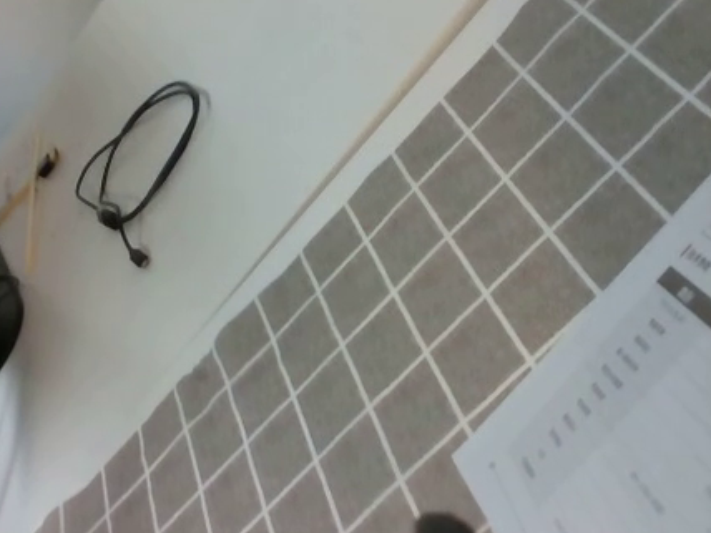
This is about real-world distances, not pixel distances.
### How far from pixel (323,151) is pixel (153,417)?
20.3 cm

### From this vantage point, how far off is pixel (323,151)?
64.8 cm

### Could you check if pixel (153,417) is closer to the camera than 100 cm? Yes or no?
Yes

